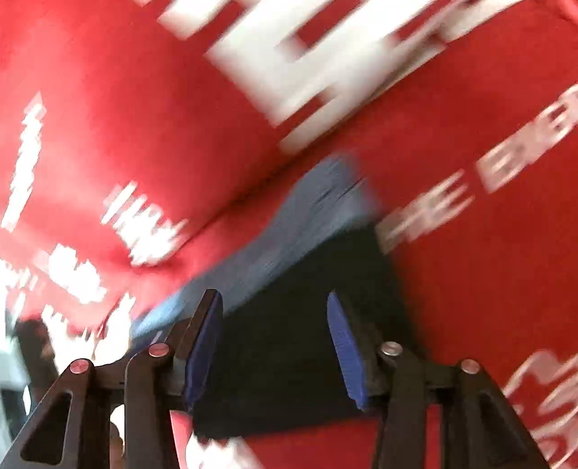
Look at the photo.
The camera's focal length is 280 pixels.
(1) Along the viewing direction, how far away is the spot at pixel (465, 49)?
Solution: It's 15.3 cm away.
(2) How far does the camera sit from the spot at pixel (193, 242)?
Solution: Close to 38.6 cm.
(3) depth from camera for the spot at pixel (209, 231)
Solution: 35.9 cm from the camera.
